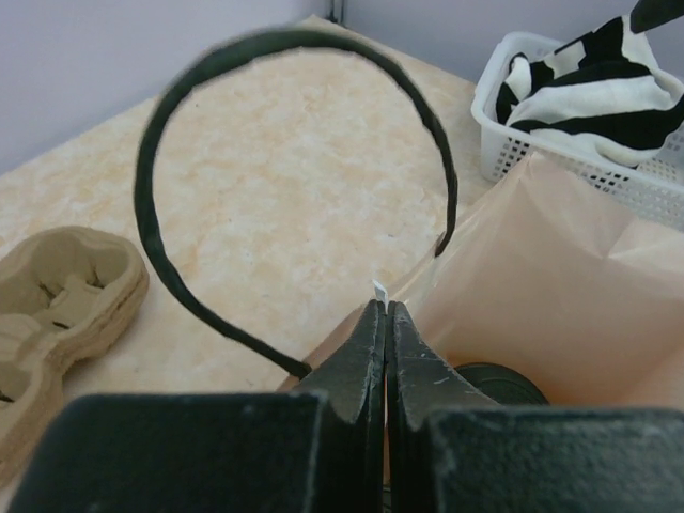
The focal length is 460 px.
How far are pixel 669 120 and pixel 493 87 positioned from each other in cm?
21.0

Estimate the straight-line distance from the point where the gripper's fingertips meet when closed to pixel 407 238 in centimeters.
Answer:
38.7

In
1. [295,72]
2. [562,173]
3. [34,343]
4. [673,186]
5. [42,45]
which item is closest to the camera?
[562,173]

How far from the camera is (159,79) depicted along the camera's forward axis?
0.672m

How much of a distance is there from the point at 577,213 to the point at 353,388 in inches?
6.66

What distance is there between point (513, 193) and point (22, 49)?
55.2 centimetres

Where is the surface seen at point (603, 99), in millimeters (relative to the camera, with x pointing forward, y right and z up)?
(497, 298, 179)

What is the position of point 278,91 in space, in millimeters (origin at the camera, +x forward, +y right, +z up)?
(698, -93, 246)

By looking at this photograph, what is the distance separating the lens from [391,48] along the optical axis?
0.806 meters

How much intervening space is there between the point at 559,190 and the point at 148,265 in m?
0.413

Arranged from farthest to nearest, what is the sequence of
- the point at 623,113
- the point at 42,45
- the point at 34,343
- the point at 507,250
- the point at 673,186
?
the point at 42,45, the point at 623,113, the point at 673,186, the point at 34,343, the point at 507,250

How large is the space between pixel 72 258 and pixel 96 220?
10.7 centimetres

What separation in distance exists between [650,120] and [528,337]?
1.288 ft

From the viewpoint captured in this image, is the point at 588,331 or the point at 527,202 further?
the point at 588,331

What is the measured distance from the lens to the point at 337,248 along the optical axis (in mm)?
514

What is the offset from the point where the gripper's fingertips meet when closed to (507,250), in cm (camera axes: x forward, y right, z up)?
(8.5, 7.1, 2.2)

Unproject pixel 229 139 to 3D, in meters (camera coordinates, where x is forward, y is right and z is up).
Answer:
(0.621, -0.146, 0.153)

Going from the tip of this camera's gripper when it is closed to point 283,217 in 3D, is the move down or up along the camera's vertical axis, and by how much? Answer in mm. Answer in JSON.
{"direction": "up", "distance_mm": 64}

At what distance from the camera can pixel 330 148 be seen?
0.624 meters

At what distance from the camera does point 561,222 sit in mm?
209

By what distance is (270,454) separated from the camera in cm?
3.2

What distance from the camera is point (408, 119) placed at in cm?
67.6

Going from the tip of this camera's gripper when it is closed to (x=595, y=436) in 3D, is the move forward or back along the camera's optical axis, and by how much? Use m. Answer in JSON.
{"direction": "back", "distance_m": 0.118}

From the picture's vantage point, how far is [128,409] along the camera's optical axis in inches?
1.38

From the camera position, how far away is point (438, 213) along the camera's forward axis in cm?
55.8

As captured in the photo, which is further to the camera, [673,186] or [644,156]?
[644,156]

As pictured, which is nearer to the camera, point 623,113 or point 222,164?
point 623,113
